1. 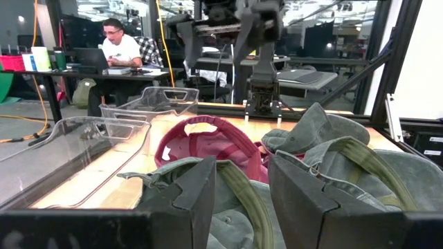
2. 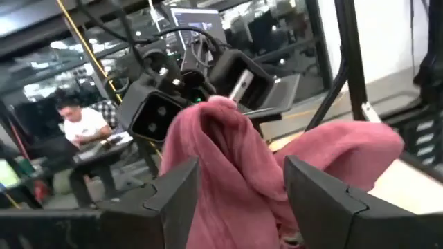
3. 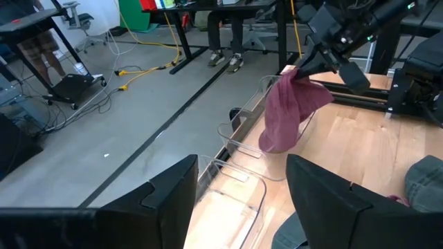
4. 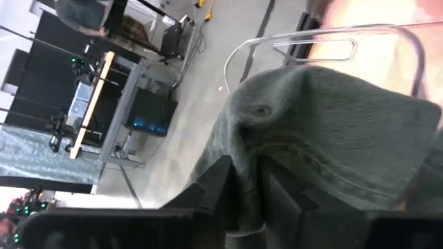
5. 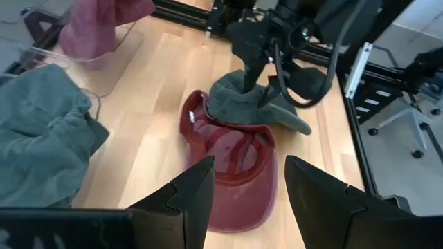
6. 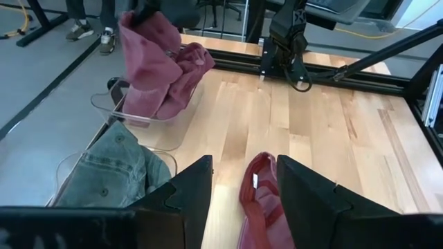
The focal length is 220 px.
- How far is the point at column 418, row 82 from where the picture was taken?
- 59.8 cm
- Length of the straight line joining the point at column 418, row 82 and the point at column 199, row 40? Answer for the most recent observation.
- 66.1 cm
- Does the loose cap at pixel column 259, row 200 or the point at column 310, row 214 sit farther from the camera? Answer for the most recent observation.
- The loose cap at pixel column 259, row 200
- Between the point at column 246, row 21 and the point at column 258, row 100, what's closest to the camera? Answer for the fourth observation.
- The point at column 258, row 100
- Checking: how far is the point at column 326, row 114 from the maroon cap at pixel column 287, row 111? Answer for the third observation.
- 25.4 cm
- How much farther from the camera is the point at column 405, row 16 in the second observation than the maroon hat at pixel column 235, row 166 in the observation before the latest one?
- 231.0 cm
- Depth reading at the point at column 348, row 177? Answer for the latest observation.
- 45.3 cm
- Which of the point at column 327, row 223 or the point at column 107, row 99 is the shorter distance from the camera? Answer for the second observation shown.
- The point at column 327, row 223
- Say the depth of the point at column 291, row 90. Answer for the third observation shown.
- 42.7 cm
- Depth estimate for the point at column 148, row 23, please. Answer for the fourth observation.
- 372.1 cm
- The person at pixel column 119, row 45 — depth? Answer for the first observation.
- 290.9 cm
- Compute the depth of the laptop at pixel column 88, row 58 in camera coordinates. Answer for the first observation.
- 239.0 cm
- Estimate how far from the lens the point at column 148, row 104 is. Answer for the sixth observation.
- 42.0 cm
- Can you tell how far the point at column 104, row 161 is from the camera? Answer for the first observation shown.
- 47.9 cm
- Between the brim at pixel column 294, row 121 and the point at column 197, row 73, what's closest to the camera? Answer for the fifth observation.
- The brim at pixel column 294, row 121
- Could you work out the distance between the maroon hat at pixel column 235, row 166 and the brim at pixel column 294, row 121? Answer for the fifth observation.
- 14.6 cm
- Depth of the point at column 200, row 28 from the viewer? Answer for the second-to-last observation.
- 63.4 cm
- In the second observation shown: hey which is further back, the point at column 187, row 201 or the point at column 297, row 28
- The point at column 297, row 28
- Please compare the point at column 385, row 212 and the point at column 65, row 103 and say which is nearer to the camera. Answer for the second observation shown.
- The point at column 385, row 212
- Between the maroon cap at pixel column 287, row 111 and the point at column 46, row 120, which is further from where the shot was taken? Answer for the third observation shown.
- The point at column 46, row 120
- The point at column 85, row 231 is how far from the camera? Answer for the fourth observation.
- 3.7 cm
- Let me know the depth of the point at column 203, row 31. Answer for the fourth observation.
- 289.0 cm
